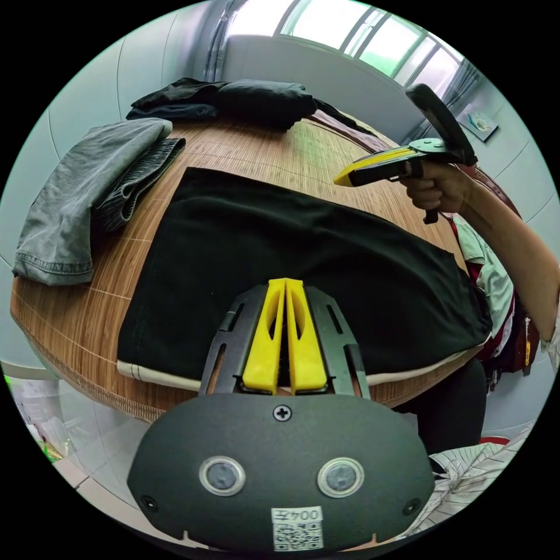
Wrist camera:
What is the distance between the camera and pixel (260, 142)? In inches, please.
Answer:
12.2 inches
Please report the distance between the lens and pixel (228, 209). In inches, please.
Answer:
7.9 inches
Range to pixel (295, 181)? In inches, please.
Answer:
11.0 inches
